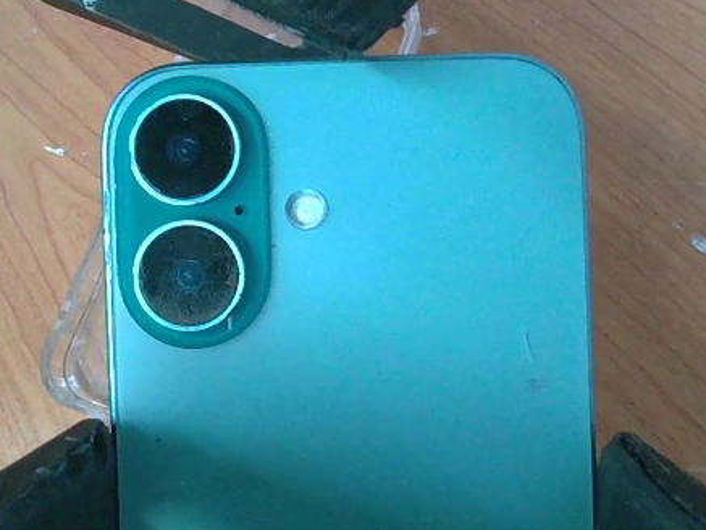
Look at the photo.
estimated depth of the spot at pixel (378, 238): 90 mm
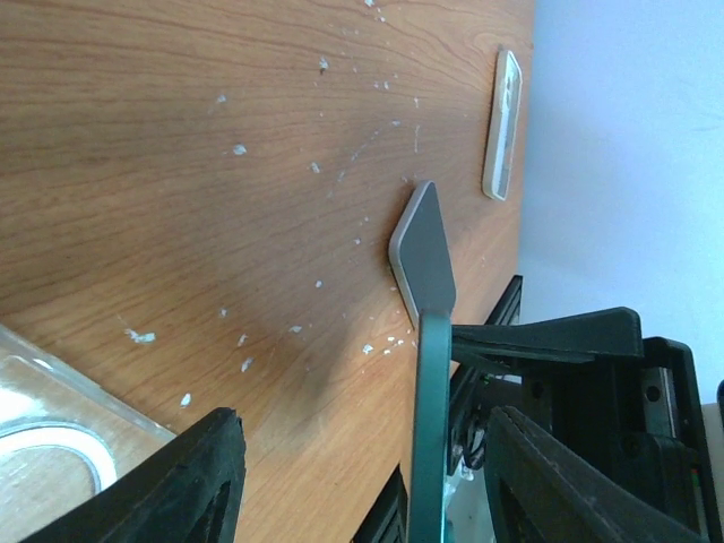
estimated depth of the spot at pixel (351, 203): 236 mm
